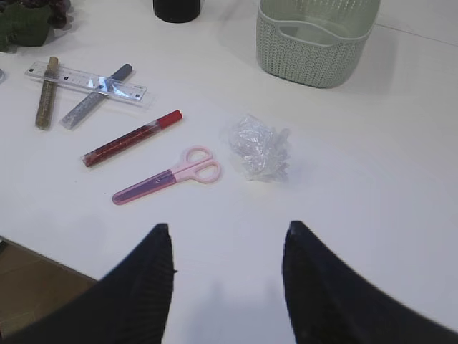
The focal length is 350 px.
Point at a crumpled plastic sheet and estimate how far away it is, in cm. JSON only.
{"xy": [259, 147], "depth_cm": 39.9}
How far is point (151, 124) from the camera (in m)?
0.433
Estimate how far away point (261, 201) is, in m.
0.390
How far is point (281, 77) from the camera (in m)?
0.522
